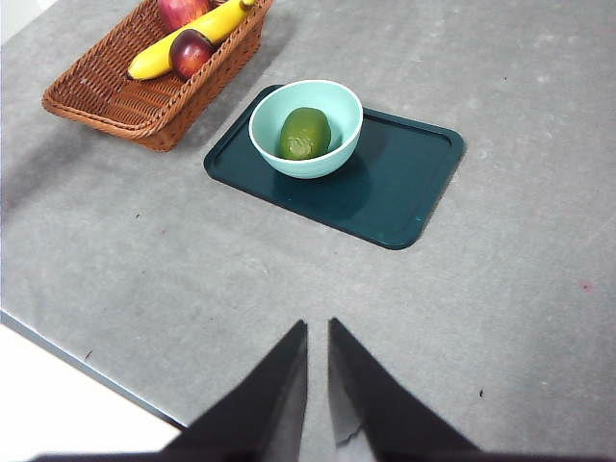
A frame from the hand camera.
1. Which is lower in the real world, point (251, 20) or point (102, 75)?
point (102, 75)
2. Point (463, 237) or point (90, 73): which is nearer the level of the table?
point (463, 237)
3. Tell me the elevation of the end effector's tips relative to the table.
9.9 inches
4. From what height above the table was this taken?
14.6 inches
